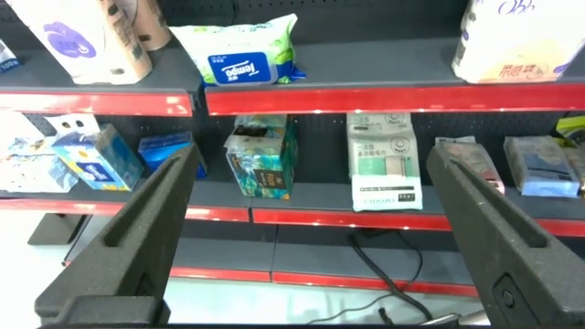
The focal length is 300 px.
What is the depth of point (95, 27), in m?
0.455
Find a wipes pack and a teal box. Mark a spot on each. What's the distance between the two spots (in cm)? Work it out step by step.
Wipes pack: pixel (242, 54), depth ~ 45.5 cm
Teal box: pixel (96, 153), depth ~ 74.2 cm
Gap in the image plane ~ 43.3 cm
Depth gap = 74.2 - 45.5 = 28.7 cm
Total distance = sqrt(gap in the image plane**2 + depth gap**2) = sqrt(43.3**2 + 28.7**2) = 51.9 cm
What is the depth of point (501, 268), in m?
0.080
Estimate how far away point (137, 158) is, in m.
0.905
